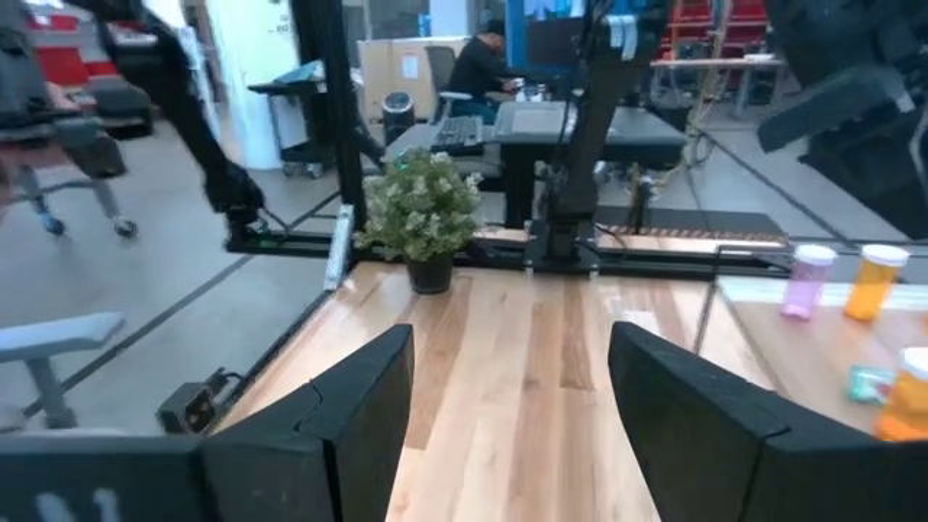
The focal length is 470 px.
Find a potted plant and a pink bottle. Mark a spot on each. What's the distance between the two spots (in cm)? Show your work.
Potted plant: at (424, 200), depth ≈ 64.3 cm
Pink bottle: at (814, 255), depth ≈ 38.2 cm
Difference in the image plane ≈ 35.4 cm
Depth difference = 64.3 - 38.2 = 26.1 cm
Distance = √(difference in the image plane² + depth difference²) = √(35.4² + 26.1²) = 44.0 cm
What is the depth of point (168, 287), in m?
2.642
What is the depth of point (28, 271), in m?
2.859
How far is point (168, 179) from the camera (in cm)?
457.2
